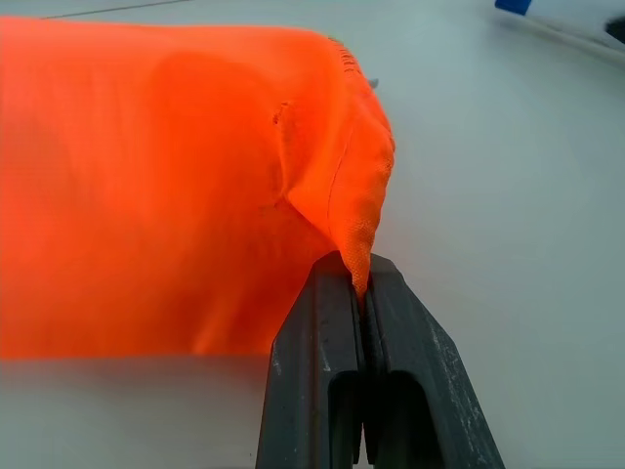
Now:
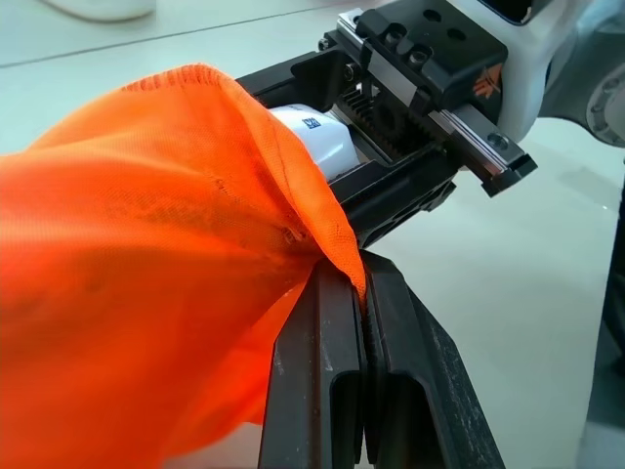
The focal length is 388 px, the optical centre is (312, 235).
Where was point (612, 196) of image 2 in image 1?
out of view
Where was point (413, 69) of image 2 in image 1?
out of view
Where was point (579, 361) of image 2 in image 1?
out of view
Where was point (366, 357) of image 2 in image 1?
on the gripper
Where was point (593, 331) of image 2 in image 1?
out of view
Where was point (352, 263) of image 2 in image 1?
moved
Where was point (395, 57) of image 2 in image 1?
out of view
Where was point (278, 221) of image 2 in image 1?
moved
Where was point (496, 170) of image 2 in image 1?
out of view
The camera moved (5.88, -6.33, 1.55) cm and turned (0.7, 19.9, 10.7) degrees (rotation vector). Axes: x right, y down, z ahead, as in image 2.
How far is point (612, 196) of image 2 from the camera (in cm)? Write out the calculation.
Match in image 1: out of view, so can't triangulate
Estimated depth ≈ 36.2 cm
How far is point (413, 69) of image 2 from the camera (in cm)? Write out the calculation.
Match in image 1: out of view, so can't triangulate
Estimated depth ≈ 10.5 cm
